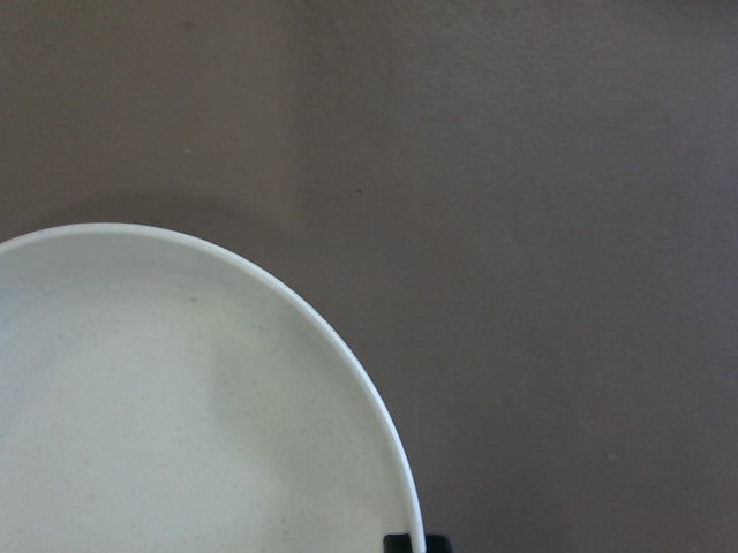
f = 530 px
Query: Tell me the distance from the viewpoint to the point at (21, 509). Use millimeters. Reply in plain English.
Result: Roughly 171 millimeters.
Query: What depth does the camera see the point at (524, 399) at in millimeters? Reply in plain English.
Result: I'd estimate 168 millimeters.
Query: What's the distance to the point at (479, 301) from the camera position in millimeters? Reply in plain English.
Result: About 170 millimeters from the camera.
